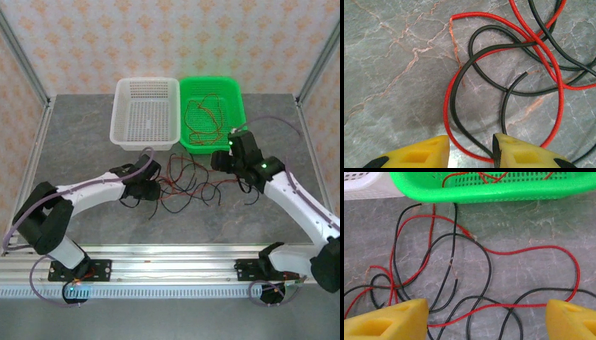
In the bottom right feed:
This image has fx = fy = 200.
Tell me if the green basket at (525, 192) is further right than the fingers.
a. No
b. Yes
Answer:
b
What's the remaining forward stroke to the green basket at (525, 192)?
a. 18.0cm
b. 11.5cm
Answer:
b
